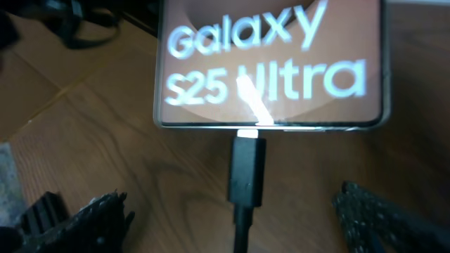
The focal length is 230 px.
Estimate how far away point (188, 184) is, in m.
0.36
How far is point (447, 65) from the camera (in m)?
0.35
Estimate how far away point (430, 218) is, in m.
0.24
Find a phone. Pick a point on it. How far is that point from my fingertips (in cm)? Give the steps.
Where the fingertips would meet: at (222, 208), depth: about 9.5 cm
Phone: at (271, 64), depth: about 7.2 cm
Forward = object depth - fingertip depth = 7.2 - 9.5 = -2.3 cm
Right of the fingertips: about 1.5 cm
Down from the fingertips: about -5.4 cm
Total distance = sqrt(forward^2 + right^2 + down^2) = sqrt((-2.3)^2 + 1.5^2 + (-5.4)^2) = 6.1 cm
